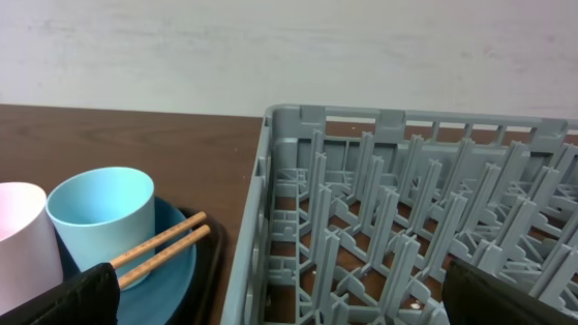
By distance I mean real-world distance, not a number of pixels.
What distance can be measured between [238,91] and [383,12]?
260 millimetres

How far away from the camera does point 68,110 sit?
58.9cm

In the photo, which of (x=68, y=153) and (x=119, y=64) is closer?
(x=68, y=153)

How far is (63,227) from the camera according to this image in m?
0.21

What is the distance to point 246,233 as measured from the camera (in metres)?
0.20

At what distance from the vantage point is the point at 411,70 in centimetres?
55.4

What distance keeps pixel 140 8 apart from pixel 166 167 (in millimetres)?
270

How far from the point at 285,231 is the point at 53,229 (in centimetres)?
19.7

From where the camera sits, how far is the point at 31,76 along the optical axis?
580mm

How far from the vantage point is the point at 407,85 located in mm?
566

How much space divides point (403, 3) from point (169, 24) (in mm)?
363

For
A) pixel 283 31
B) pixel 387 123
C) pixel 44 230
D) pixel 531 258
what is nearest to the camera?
pixel 44 230

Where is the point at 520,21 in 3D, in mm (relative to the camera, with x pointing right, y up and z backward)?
(344, 210, -515)

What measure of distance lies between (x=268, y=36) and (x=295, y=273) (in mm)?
389

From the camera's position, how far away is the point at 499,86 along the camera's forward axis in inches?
22.15

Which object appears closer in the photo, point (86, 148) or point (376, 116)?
point (376, 116)

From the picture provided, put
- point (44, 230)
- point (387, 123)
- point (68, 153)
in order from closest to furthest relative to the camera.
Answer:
point (44, 230) < point (387, 123) < point (68, 153)

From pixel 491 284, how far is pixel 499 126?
0.39 m

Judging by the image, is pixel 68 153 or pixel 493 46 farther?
pixel 493 46

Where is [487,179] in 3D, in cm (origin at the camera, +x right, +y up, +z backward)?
(18.0, -1.6, -31.1)

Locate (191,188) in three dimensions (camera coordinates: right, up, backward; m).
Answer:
(-0.120, -0.032, -0.407)

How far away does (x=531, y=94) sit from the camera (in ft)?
1.86

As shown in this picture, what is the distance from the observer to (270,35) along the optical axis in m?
0.54
